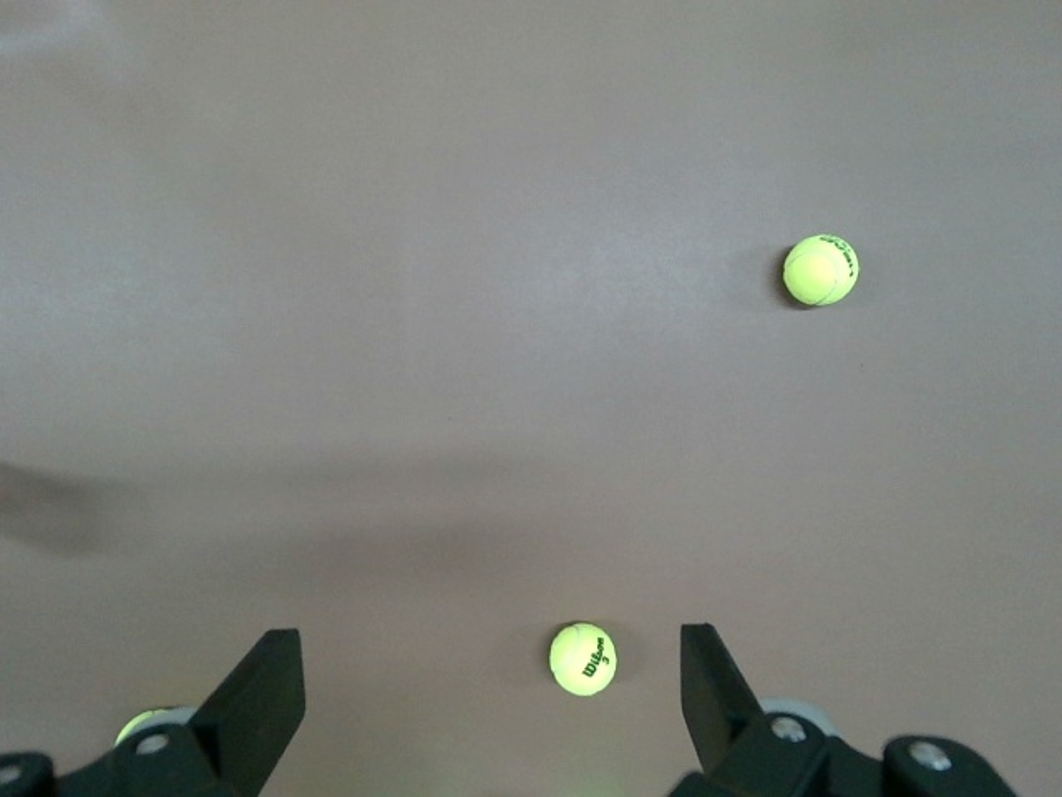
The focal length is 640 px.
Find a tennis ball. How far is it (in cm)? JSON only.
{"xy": [581, 651], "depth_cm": 63.5}
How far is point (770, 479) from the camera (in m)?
0.673
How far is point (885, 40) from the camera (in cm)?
63.2
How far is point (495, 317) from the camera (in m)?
0.663
